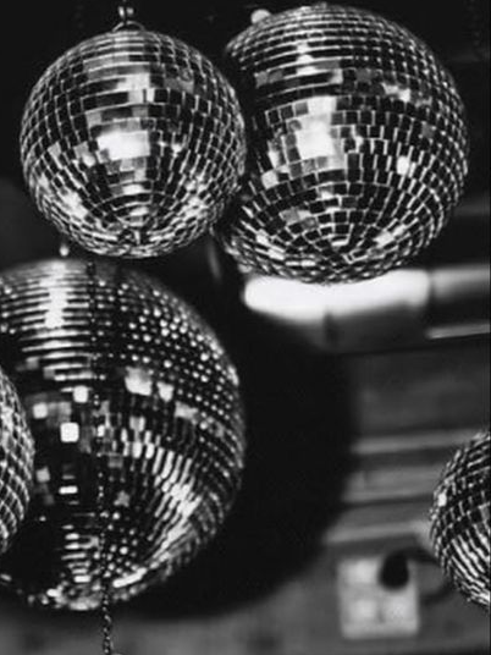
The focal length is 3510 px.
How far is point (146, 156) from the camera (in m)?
2.341
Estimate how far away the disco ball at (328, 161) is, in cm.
239.8
